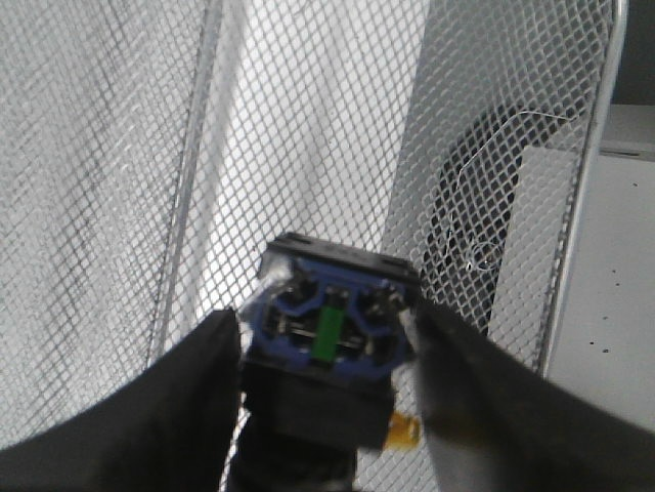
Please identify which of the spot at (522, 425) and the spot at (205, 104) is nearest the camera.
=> The spot at (522, 425).
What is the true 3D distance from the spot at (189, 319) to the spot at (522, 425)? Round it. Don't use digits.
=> Twenty centimetres.
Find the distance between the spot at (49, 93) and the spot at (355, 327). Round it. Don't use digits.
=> Twenty centimetres.
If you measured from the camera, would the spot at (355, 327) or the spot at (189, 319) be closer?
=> The spot at (355, 327).
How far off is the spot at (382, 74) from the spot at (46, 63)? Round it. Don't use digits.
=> Fifteen centimetres.
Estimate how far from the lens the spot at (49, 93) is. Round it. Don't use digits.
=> Twenty-three centimetres.
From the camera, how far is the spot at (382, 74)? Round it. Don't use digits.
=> Twenty-four centimetres.
